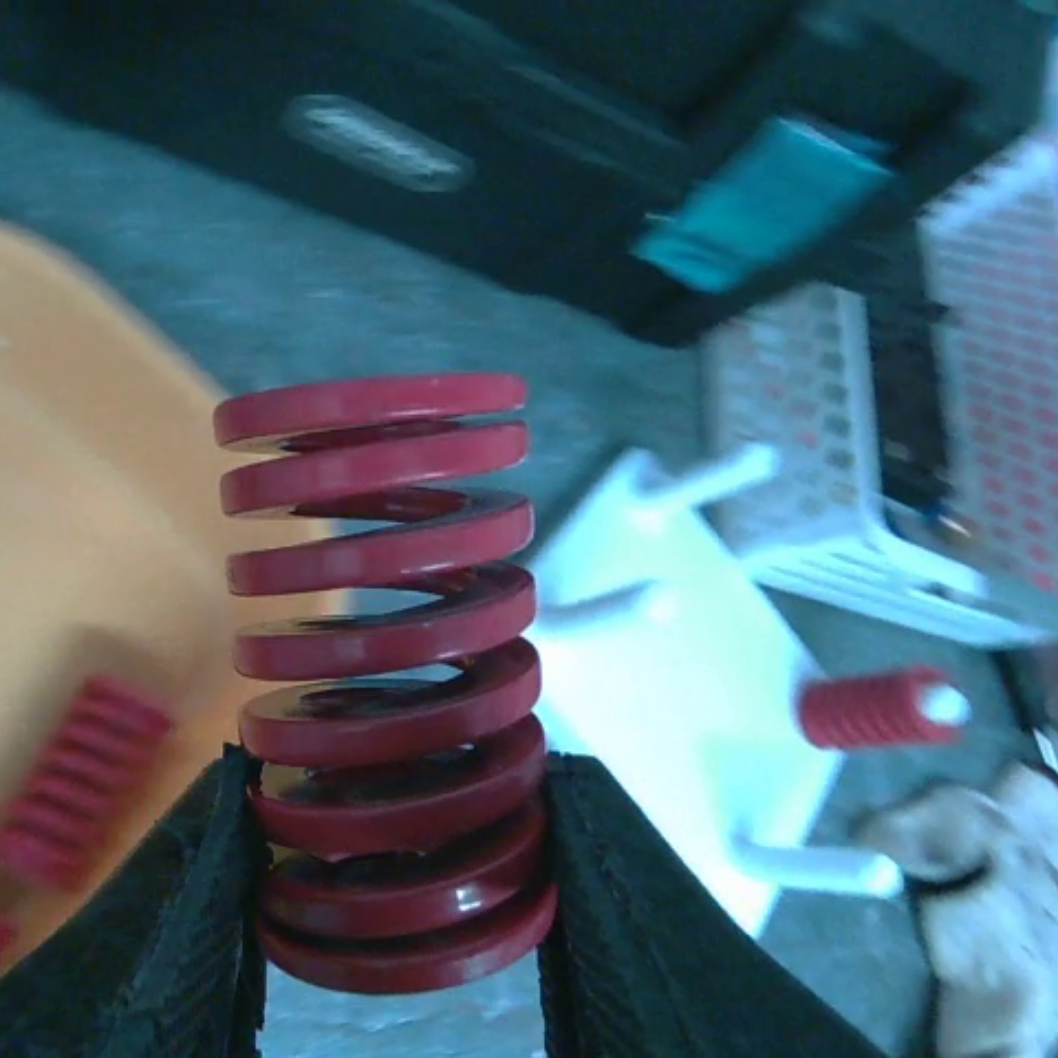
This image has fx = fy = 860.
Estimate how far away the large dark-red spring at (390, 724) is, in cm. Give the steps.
Actual size ≈ 5.6 cm
Edges: (369, 381), (407, 990)
Size in the image = √((407 − 369)² + (990 − 381)²) = 610 px
Distance from the camera = focal length × actual size / size in the image = 860 × 5.6 / 610 = 7.9 cm
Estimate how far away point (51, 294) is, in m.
0.237
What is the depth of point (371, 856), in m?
0.079
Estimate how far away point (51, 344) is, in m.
0.250
